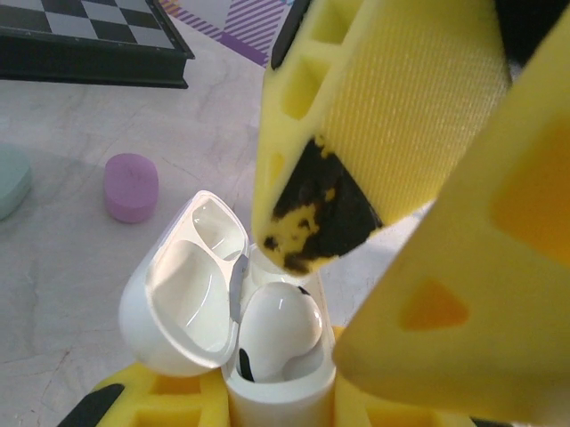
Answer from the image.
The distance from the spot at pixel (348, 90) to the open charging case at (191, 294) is 4 centimeters.
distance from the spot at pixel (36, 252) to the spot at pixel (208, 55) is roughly 38 centimeters
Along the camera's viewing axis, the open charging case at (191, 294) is 6 centimeters out.
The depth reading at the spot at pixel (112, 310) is 23 centimeters.
